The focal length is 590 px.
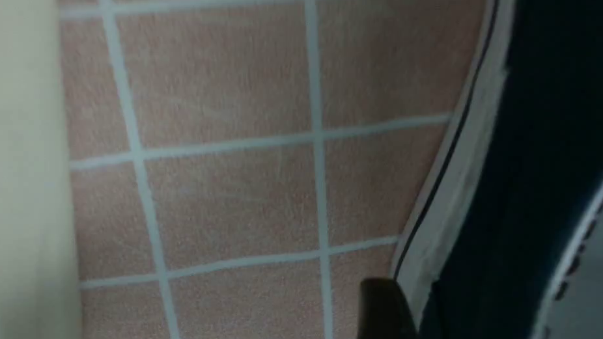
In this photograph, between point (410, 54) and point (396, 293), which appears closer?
point (396, 293)

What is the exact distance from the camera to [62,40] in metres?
0.154

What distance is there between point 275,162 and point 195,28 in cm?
4.5

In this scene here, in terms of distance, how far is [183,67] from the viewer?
16.2 cm

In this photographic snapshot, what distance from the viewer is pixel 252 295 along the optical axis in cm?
19.3

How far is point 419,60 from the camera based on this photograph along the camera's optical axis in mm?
171

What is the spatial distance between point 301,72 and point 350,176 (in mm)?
36

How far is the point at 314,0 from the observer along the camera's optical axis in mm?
161

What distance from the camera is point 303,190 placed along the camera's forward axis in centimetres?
18.2

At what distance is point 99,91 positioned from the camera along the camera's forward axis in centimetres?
16.0

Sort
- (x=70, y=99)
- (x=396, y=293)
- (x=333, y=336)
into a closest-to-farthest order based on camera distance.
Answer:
(x=396, y=293)
(x=70, y=99)
(x=333, y=336)

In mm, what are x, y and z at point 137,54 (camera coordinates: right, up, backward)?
(-44, 31, -159)

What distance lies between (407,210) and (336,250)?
0.085 ft

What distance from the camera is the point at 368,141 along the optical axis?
178mm

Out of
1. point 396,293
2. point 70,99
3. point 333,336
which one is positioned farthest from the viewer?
point 333,336

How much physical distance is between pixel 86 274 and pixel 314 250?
7.2 cm

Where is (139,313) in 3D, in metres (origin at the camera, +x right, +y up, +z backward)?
(-0.053, -0.047, -0.189)

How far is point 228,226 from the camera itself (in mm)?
182

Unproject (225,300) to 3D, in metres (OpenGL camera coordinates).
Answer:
(-0.025, -0.043, -0.193)

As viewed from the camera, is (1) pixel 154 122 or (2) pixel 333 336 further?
(2) pixel 333 336

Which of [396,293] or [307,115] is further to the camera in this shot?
[307,115]

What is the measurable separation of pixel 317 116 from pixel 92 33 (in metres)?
0.066

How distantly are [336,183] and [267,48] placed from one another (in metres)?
0.046
